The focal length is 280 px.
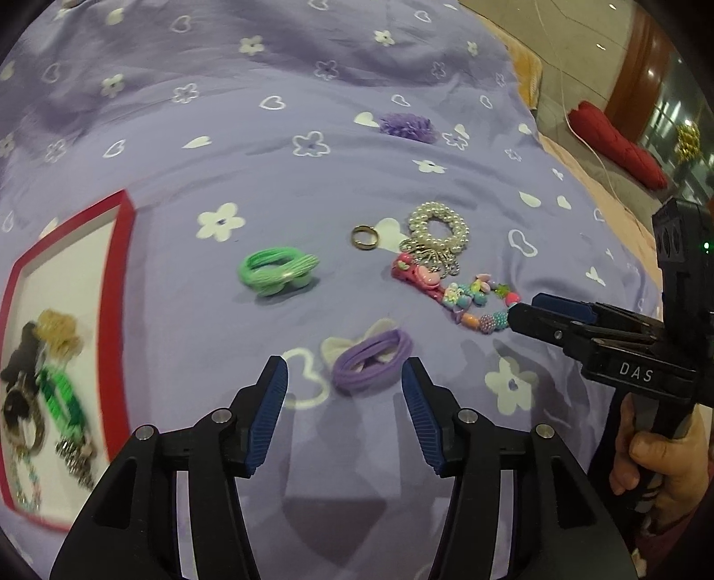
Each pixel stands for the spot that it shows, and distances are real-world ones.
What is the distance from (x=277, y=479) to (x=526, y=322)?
6.55 inches

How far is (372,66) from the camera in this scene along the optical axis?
38.0cm

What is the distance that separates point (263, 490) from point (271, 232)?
184 millimetres

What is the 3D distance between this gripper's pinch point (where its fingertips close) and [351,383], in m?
0.021

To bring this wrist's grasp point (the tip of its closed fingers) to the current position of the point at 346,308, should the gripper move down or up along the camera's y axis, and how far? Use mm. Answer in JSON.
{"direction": "up", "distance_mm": 25}

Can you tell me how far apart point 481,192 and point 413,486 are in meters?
0.302

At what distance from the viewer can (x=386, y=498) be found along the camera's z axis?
0.109 meters

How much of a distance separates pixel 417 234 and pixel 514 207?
6.55 inches

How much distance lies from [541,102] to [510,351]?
1270 mm

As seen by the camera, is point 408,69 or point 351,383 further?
point 408,69

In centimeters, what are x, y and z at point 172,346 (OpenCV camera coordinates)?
(-11.2, 3.5, 15.2)

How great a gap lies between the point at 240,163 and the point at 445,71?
0.499 m

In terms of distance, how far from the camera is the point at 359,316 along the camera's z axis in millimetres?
181

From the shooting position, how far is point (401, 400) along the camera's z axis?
14.5 centimetres

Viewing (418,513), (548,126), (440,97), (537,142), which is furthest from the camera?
(548,126)

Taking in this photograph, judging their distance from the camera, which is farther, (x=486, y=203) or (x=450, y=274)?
(x=486, y=203)

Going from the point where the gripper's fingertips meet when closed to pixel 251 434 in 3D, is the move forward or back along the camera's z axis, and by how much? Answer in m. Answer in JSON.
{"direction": "back", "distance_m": 0.060}

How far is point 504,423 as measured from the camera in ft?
0.440

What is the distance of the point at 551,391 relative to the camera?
0.147m

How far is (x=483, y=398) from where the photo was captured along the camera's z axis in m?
0.146

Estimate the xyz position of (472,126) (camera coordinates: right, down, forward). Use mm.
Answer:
(275, -360, 468)

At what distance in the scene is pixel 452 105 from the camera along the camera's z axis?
44.9 centimetres

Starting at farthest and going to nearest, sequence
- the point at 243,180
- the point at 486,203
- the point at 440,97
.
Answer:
1. the point at 440,97
2. the point at 486,203
3. the point at 243,180

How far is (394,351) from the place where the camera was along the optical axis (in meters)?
0.158

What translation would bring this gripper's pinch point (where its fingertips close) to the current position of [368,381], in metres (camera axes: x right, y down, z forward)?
(0.013, 0.013, 0.015)

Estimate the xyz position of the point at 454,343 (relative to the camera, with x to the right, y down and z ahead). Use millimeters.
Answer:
(74, 34, 173)

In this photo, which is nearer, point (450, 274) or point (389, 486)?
point (389, 486)
